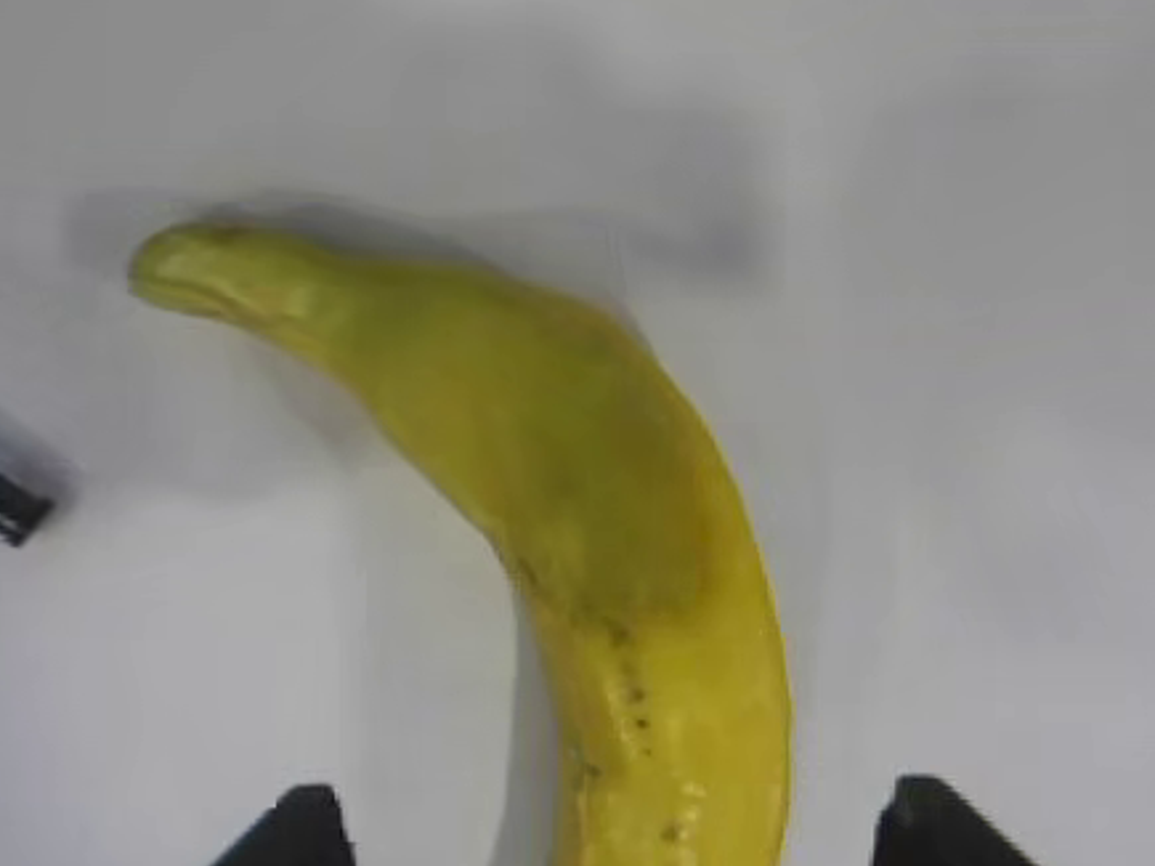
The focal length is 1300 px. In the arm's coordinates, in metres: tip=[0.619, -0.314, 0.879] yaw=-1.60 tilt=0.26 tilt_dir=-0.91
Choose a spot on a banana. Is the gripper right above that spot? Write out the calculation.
Banana: pixel (643, 678)
Spot straight below the gripper: (514, 621)
Error right in the image: about 0.015 m
Error up in the image: about -0.004 m
Image right, in the arm's axes = (cos(yaw), sin(yaw)) = (cos(-1.60), sin(-1.60)) = (-0.029, -1.000)
Image up, in the arm's axes = (-sin(yaw), cos(yaw)) = (1.000, -0.029)
Move = error right * image right + error up * image up = 0.015 * (-0.029, -1.000) + (-0.004) * (1.000, -0.029) = (-0.004, -0.015) m
Target = tip + move = (0.619, -0.314) + (-0.004, -0.015) = (0.615, -0.329) m
Distance to move = sqrt((-0.004)^2 + (-0.015)^2) = 0.016 m
Lined up (within 0.02 m)? 0.016 < 0.02, so yes
